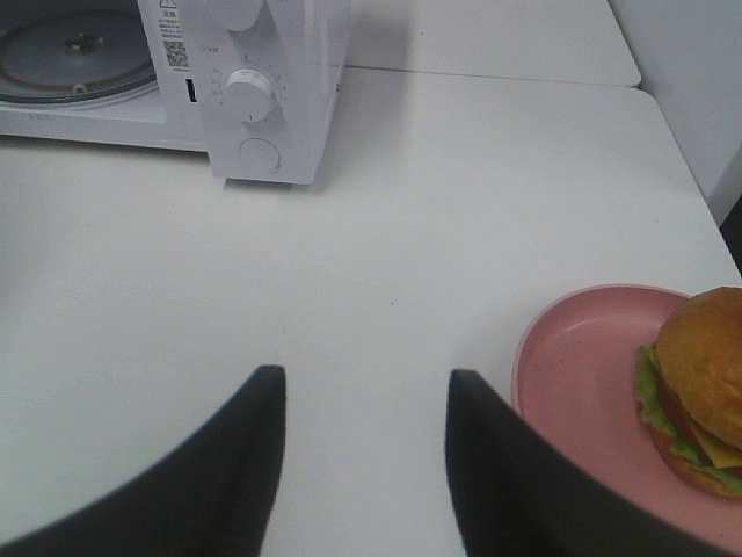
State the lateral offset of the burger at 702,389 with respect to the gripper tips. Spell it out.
Right by seven inches.
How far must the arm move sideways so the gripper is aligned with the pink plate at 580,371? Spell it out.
Right by five inches.
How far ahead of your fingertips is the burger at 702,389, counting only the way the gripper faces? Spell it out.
Six inches.
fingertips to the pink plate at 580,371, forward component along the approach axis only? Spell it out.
Nine inches.
